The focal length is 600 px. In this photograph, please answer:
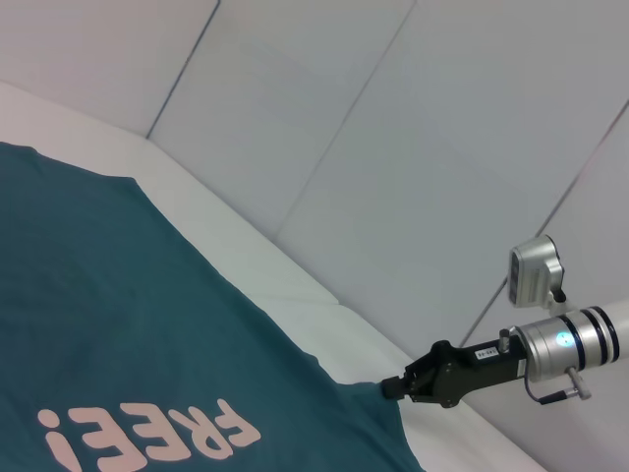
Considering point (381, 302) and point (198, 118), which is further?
point (198, 118)

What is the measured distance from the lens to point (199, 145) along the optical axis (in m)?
1.190

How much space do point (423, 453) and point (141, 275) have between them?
13.50 inches

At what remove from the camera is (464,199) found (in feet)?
3.020

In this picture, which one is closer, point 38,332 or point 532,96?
point 38,332

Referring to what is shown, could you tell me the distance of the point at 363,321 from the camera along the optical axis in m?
0.963

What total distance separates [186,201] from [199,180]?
0.202m

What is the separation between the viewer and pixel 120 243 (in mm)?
653

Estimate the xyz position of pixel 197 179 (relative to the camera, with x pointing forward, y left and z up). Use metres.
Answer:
(1.181, 0.219, 0.120)

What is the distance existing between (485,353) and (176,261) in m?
0.357

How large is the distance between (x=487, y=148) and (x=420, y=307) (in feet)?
0.863

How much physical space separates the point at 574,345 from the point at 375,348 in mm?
318

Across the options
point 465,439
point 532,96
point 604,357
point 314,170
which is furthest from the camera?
point 314,170

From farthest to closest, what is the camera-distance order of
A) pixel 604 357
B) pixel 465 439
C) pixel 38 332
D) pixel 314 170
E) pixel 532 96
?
pixel 314 170, pixel 532 96, pixel 465 439, pixel 604 357, pixel 38 332

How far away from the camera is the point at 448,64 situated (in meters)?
0.949

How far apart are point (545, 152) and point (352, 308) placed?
37.9 centimetres

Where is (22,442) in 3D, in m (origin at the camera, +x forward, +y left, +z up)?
(0.324, 0.154, -0.108)

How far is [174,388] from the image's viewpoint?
1.501ft

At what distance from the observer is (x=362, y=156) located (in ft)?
3.331

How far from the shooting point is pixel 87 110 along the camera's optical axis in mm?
1114

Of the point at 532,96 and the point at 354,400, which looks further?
the point at 532,96

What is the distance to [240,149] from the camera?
114.3 centimetres

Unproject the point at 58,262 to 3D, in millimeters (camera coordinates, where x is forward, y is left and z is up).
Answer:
(533, 220, -19)
